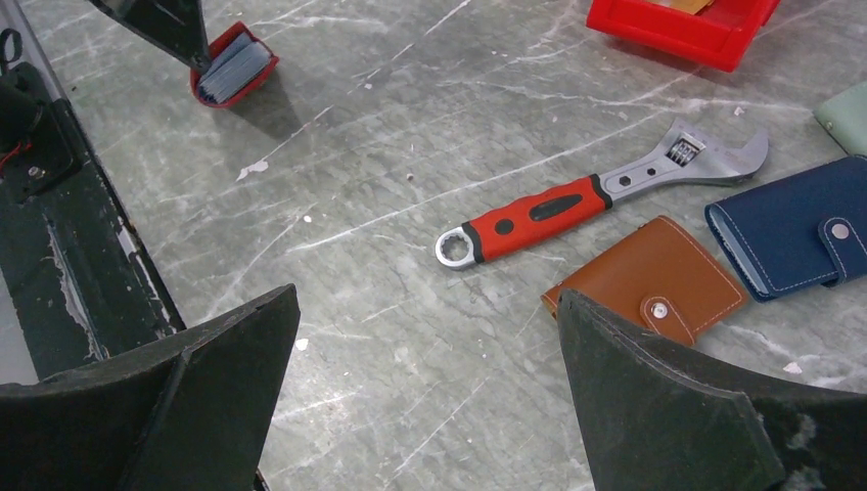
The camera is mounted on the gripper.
What lateral offset separates the card holder at (789, 225) from the gripper's fingertips?
[A] 23 cm to the left
[B] 23 cm to the right
[B]
does the adjustable metal wrench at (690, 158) fall within 20 cm of gripper tips
[A] Yes
[B] No
[B]
Distance, please: fingertips to the tan-brown leather wallet.
[A] 9 cm
[B] 96 cm
[C] 20 cm
[D] 44 cm
[C]
From the fingertips, how far forward (along the gripper axis) is the card holder at (789, 225)?
[A] 22 cm
[B] 11 cm
[B]
